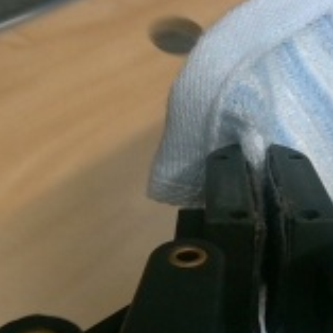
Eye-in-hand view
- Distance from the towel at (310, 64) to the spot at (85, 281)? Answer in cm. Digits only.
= 19.6
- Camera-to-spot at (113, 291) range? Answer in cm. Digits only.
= 28.5
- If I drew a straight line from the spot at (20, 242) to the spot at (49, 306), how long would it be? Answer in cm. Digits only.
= 4.6
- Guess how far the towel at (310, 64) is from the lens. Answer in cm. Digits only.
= 15.4
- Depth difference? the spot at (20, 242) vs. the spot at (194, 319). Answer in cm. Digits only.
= 23.8
